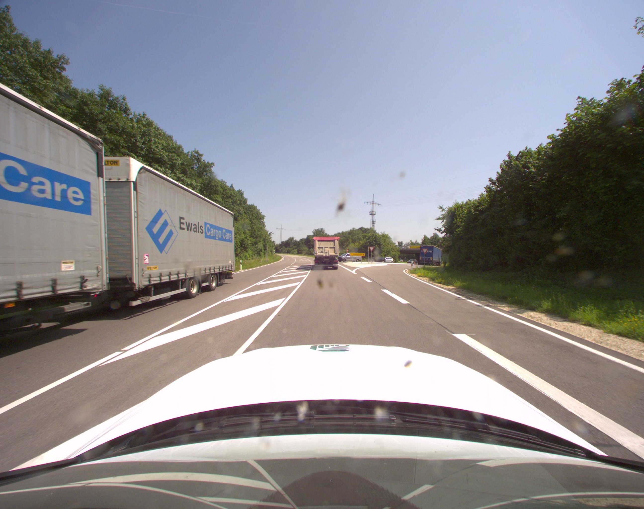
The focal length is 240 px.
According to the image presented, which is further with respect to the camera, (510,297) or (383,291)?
(383,291)

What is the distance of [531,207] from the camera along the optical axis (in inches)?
498

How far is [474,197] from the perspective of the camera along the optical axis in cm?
1940

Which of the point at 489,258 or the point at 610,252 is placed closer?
the point at 610,252

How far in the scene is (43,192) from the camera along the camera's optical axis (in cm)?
396

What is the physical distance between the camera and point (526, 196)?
13.0 metres

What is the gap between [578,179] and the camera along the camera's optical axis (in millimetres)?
9250

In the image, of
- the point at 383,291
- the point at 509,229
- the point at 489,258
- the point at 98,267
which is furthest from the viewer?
the point at 489,258

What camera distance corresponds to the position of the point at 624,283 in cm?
825

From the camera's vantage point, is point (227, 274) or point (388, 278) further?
point (388, 278)

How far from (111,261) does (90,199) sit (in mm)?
1288

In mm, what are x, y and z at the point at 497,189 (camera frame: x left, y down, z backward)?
(-11190, -4119, -15736)

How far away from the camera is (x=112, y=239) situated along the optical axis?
531 cm

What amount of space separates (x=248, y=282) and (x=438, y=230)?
76.1ft

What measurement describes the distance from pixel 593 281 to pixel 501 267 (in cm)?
730

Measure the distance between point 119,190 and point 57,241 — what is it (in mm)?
1818

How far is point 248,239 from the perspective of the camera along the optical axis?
1754 inches

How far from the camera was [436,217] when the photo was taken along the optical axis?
31.2m

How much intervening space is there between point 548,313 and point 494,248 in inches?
447

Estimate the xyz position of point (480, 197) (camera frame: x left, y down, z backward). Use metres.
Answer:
(-12.66, -4.52, -19.74)

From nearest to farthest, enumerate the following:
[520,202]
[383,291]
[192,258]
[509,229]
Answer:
[192,258], [383,291], [520,202], [509,229]

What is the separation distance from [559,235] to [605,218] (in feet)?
5.96

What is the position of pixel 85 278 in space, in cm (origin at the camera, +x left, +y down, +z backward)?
(465, 48, -465)
